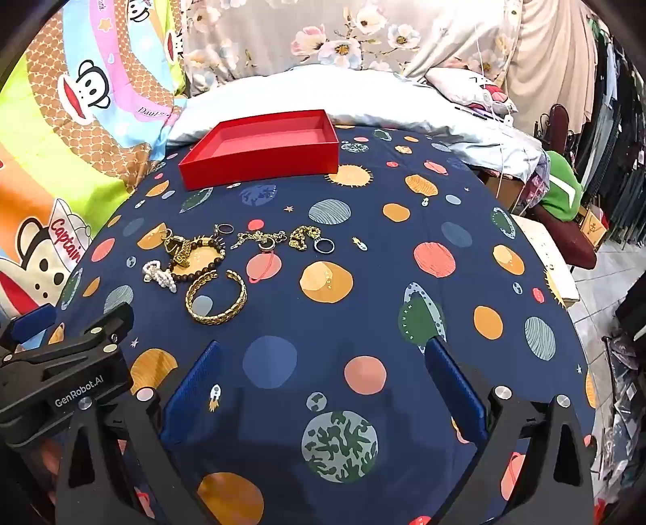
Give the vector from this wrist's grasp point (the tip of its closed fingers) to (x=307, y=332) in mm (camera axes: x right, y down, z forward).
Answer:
(-14, 11, 65)

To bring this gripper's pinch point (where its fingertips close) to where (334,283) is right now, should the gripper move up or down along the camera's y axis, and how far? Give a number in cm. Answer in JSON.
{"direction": "up", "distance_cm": 2.6}

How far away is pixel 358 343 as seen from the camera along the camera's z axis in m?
0.187

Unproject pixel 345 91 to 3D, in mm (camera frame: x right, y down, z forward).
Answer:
(76, -653, 733)

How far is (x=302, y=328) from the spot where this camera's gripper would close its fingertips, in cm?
7.0

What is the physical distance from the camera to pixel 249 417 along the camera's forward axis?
0.488 feet

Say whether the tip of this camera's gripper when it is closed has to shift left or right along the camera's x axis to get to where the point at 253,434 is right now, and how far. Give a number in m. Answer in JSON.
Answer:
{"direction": "left", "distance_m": 0.050}

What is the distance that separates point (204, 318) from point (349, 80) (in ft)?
3.785

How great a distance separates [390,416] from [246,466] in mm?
106

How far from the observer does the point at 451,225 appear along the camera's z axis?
27.9cm

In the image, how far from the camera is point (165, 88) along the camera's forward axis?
0.567 metres

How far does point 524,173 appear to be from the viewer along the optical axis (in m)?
0.548

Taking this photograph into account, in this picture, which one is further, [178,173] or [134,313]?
[178,173]

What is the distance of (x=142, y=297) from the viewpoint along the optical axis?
21.3 cm

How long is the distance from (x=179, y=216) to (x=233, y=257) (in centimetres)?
13.5

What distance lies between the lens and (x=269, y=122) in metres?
0.480

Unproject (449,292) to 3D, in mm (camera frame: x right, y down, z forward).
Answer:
(118, 20, 215)

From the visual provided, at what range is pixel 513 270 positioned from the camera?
0.757ft

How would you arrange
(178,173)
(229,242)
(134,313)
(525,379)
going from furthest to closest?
(178,173) → (229,242) → (134,313) → (525,379)

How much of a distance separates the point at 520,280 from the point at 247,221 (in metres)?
0.330

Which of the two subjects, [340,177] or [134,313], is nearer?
[134,313]

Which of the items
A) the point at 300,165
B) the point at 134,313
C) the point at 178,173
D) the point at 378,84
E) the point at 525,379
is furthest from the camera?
the point at 378,84

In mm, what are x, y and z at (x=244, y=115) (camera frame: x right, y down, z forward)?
(-198, -389, 511)

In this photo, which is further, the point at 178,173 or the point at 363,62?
the point at 363,62

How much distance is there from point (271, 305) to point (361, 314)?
3.00 inches

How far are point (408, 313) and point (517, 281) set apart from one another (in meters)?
0.150

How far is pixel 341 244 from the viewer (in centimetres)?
25.7
